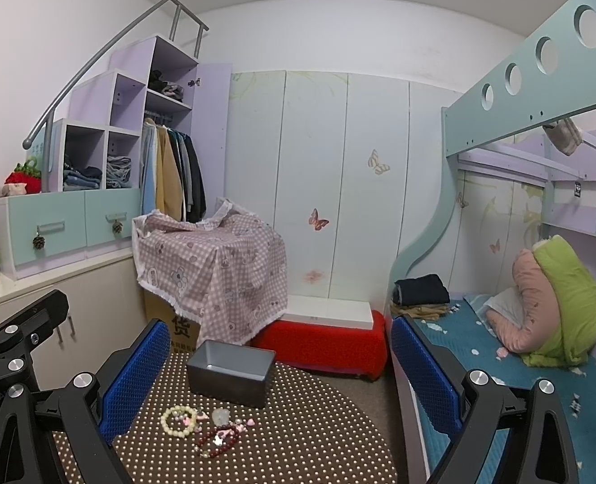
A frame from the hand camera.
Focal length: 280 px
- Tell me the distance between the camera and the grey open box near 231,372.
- 41.2cm
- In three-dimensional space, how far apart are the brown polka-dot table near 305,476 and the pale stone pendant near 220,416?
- 17.2cm
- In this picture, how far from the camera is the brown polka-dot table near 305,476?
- 27.7cm
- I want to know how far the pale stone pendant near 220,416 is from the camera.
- 37.5cm
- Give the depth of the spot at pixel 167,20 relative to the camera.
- 157.2cm
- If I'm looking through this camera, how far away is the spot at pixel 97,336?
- 88.4cm
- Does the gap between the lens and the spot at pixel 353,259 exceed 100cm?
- yep
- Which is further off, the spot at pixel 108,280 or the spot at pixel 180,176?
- the spot at pixel 180,176
